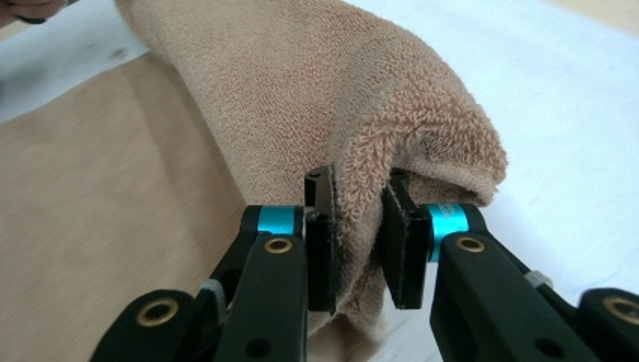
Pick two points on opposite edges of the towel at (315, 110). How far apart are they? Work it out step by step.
Actual size ≈ 11.1 cm
Edge pixels: (234, 177), (410, 33)
Size in pixels = √((410 - 234)² + (177 - 33)²) = 227 px
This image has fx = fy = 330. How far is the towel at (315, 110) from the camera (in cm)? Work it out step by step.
Depth = focal length · actual size / size in pixels = 330 · 11.1 / 227 = 16.1 cm
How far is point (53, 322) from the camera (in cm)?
20.3
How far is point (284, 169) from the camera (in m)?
0.16
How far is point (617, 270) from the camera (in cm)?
16.4
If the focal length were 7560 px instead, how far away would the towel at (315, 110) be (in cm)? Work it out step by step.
Depth = focal length · actual size / size in pixels = 7560 · 11.1 / 227 = 369.7 cm
